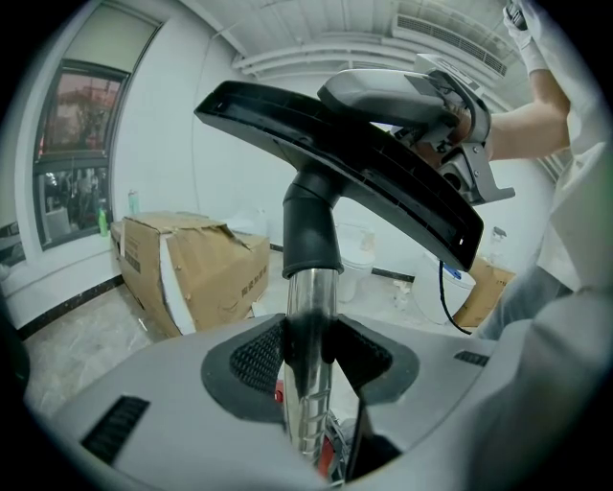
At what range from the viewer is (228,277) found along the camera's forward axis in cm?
63.9

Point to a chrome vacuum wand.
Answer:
(308, 316)

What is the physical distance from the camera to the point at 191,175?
1205 millimetres

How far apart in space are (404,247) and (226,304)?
1.884 metres

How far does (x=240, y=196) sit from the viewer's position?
1876mm

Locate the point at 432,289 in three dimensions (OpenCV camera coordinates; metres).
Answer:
(1.206, 0.443, 1.128)

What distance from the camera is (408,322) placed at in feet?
3.516

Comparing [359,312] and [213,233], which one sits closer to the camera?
[213,233]

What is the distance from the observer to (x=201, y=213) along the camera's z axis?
1.463m

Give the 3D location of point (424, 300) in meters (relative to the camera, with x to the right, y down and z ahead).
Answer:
(1.188, 0.584, 1.198)

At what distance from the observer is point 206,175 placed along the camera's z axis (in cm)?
138.9

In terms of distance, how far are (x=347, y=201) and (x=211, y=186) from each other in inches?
64.97

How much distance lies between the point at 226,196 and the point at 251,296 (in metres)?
1.516

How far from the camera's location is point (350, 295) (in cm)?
123.6

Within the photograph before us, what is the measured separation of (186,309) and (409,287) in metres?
2.100

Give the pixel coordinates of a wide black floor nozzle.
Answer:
[364, 163]

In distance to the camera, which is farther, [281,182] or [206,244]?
[281,182]

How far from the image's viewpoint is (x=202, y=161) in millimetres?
1277

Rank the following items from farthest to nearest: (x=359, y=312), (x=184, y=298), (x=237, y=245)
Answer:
(x=359, y=312)
(x=237, y=245)
(x=184, y=298)
